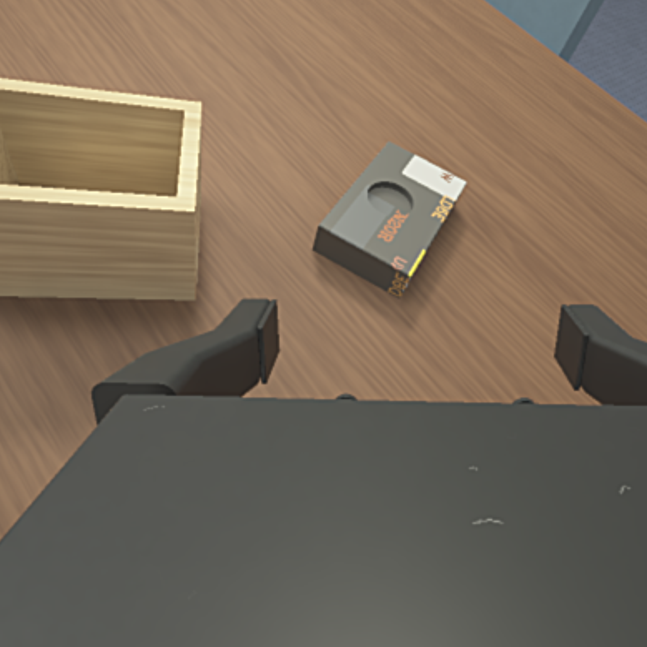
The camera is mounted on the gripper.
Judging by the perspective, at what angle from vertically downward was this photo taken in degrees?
33
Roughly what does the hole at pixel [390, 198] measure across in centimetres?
2.6
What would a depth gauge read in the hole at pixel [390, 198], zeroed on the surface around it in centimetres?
0.5
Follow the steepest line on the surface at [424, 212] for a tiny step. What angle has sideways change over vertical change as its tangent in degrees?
90
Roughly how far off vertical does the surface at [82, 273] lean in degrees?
0
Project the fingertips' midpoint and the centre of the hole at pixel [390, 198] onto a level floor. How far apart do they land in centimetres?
12.6
